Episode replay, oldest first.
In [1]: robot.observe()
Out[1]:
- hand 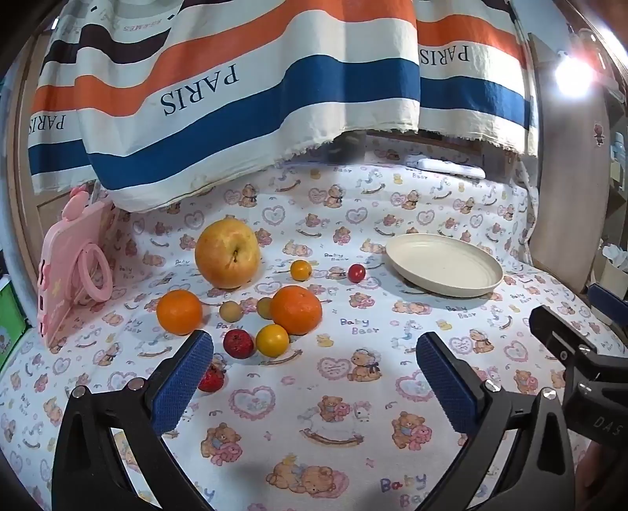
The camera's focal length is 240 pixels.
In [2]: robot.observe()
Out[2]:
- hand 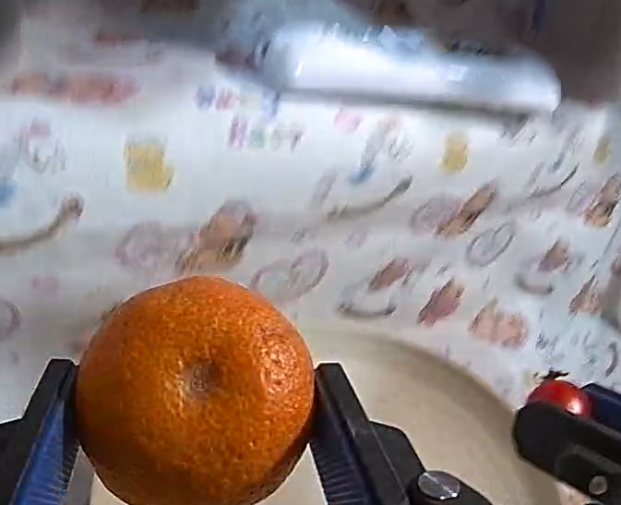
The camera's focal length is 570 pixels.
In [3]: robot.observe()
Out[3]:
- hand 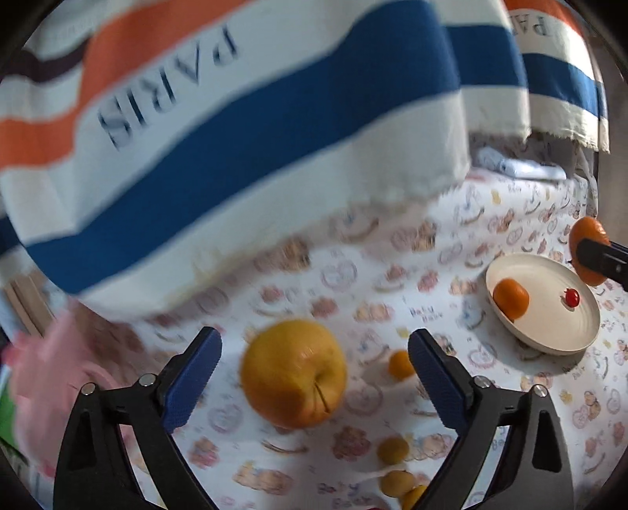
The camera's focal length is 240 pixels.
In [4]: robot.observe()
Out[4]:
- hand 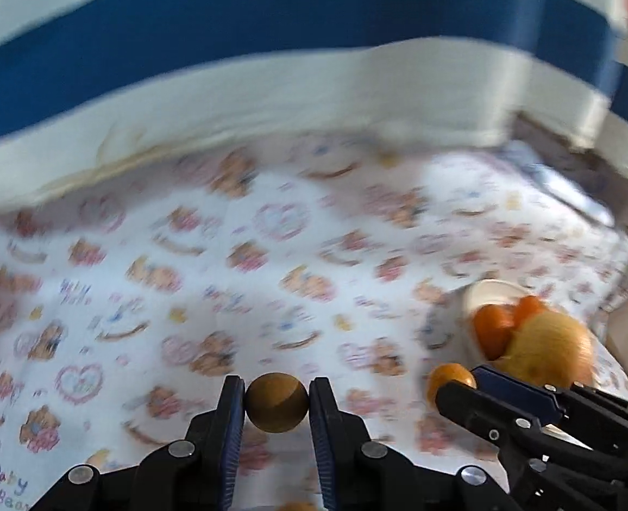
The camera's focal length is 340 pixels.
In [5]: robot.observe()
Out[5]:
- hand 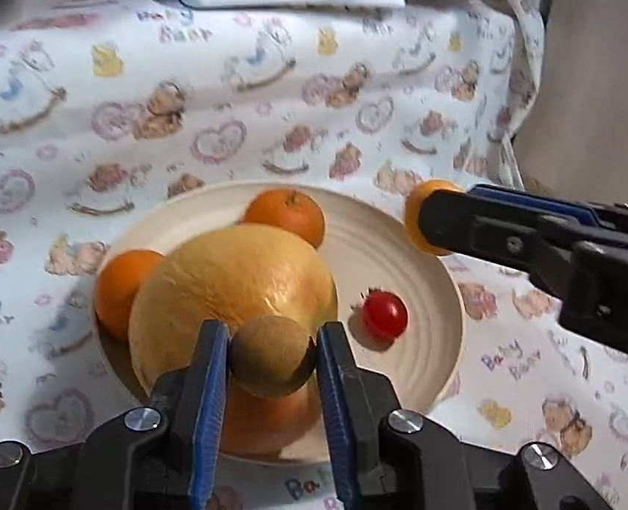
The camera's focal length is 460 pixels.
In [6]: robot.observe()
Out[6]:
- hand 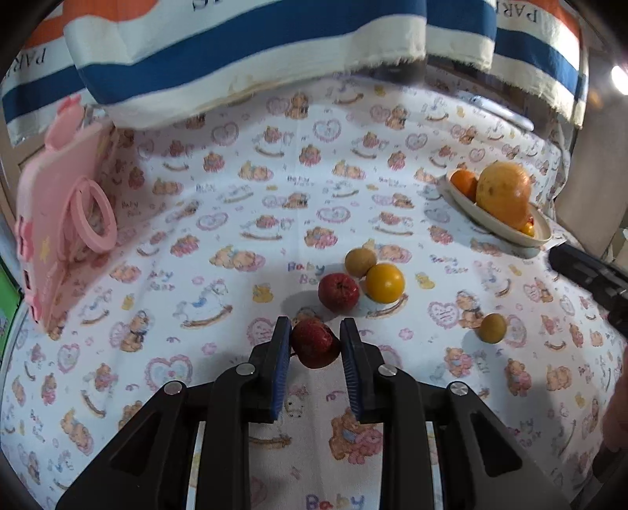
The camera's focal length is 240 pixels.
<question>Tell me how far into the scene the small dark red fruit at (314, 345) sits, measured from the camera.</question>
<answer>roughly 105 mm</answer>
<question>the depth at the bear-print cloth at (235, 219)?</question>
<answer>roughly 244 mm</answer>
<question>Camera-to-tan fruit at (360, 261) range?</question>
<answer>roughly 176 mm</answer>
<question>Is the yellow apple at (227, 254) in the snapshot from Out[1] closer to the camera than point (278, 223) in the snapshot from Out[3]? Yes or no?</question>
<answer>no</answer>
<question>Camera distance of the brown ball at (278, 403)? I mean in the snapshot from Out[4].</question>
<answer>roughly 107 mm</answer>
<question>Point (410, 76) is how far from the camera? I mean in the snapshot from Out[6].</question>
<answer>roughly 250 mm</answer>
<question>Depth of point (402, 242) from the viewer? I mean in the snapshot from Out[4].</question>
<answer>roughly 272 mm</answer>
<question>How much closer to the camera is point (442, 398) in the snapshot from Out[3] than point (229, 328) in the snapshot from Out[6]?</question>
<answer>80 mm</answer>
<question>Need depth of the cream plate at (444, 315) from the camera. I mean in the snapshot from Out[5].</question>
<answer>roughly 244 mm</answer>
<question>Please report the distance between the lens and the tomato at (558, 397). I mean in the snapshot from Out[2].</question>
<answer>roughly 157 mm</answer>
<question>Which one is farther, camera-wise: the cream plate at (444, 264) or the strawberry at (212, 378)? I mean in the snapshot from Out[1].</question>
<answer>the cream plate</answer>
